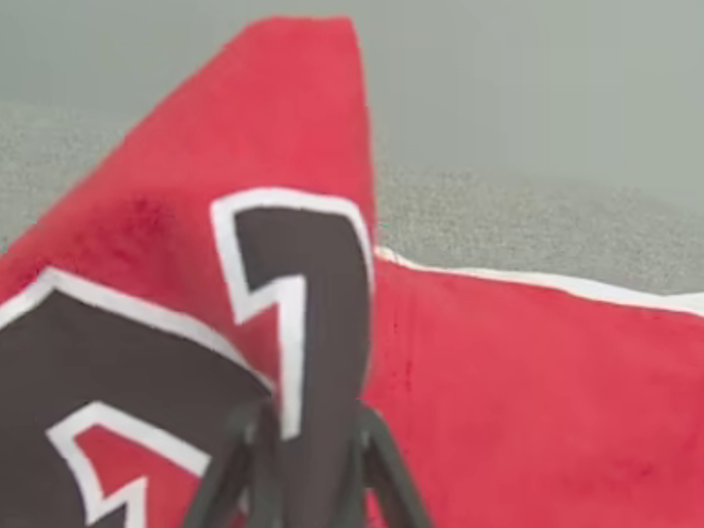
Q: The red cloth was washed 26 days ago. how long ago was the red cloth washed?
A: 26 days ago
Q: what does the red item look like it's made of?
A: soft fabric
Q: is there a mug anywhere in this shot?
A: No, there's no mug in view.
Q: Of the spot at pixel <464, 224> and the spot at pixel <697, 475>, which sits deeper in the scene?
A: The spot at pixel <464, 224>
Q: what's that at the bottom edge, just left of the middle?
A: It looks like the dark, blurry fingers of the gripper.
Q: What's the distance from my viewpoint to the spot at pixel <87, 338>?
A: Approximately 0.113 m
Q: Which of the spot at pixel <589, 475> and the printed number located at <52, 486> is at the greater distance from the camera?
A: The spot at pixel <589, 475>
